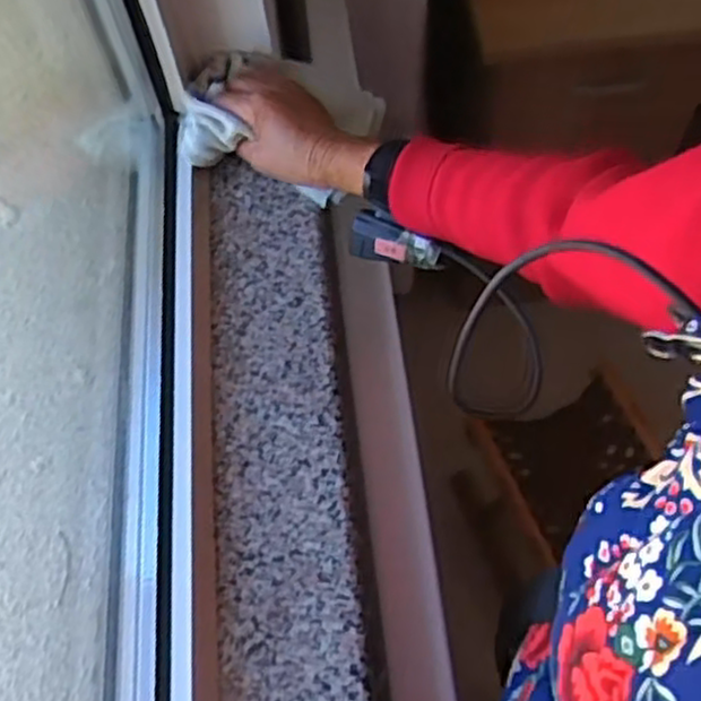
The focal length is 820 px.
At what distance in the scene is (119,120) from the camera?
2.150 ft

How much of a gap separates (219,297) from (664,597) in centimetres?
41.7

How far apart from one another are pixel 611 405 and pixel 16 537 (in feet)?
2.894

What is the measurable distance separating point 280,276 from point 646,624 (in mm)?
405

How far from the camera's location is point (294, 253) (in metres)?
0.637

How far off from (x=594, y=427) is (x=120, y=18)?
0.909 meters

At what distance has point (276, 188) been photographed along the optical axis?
2.184ft

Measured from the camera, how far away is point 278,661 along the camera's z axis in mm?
513

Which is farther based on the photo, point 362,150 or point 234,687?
point 362,150

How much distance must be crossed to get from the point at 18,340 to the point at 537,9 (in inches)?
28.96

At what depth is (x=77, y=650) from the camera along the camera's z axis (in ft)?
1.771

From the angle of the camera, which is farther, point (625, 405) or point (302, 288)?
point (625, 405)

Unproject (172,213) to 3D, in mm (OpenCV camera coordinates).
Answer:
(-144, -111, 652)

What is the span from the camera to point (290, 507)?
0.553 metres

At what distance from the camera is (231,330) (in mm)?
612

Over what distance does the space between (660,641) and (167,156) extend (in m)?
0.538

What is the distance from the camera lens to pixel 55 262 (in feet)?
2.219

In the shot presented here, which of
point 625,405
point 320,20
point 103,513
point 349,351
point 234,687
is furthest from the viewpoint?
point 625,405

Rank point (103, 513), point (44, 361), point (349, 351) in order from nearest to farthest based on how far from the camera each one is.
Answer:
1. point (103, 513)
2. point (44, 361)
3. point (349, 351)

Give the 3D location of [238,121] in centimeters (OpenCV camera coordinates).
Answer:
(-8.9, -18.1, 62.9)

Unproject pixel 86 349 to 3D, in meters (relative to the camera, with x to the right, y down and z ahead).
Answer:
(-0.204, -0.001, 0.634)

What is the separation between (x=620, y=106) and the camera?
1.147 m

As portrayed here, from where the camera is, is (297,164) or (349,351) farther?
(349,351)
